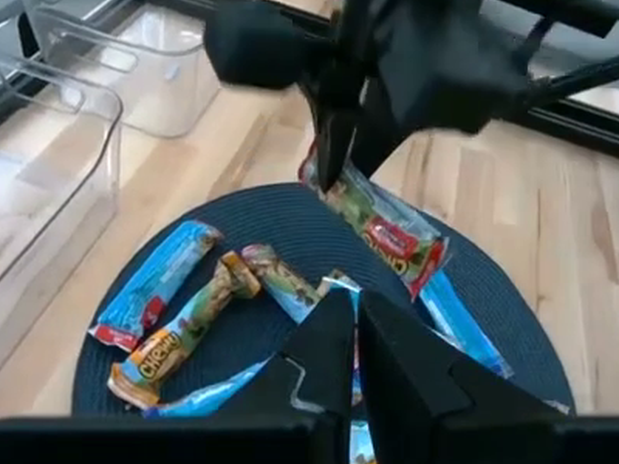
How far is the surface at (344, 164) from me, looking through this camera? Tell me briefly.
Maybe 11.9 inches.
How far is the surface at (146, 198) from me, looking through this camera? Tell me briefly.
Maybe 17.8 inches.
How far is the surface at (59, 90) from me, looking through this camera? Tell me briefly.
Maybe 20.3 inches.
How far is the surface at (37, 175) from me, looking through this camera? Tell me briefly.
Maybe 17.5 inches.
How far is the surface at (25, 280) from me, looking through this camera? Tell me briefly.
Maybe 15.0 inches.
